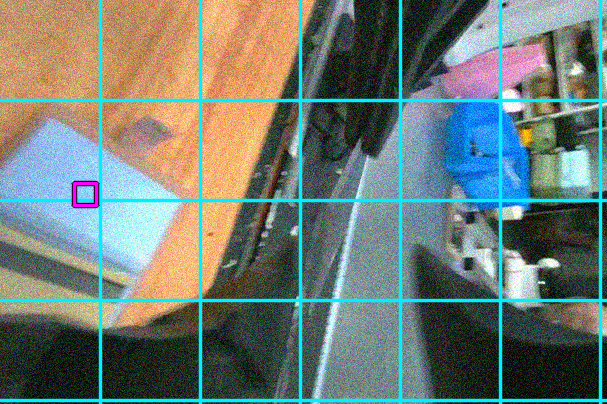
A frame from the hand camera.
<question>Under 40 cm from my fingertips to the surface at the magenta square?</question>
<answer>yes</answer>
